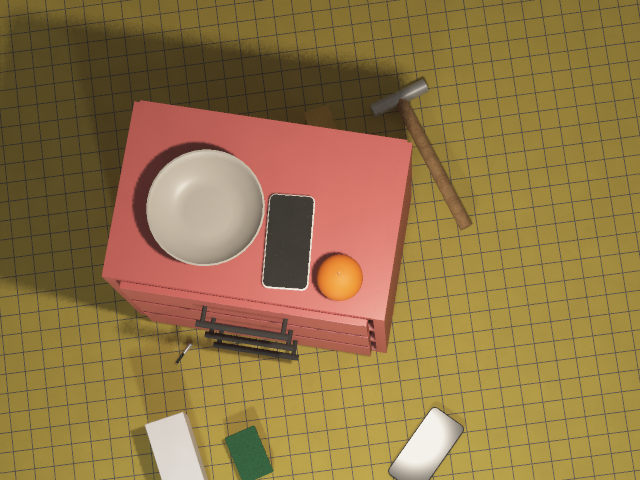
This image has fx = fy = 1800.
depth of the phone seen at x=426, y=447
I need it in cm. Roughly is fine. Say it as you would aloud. three hundred twenty-two centimetres
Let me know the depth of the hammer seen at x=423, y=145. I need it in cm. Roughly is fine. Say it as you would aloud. three hundred thirty-one centimetres
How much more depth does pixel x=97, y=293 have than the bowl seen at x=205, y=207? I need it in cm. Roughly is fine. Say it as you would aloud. forty-three centimetres
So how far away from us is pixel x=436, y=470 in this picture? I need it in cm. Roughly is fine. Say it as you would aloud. three hundred twenty-two centimetres
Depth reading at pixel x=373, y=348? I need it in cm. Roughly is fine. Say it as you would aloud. three hundred twenty-five centimetres
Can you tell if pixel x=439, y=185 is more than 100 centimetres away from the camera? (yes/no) yes
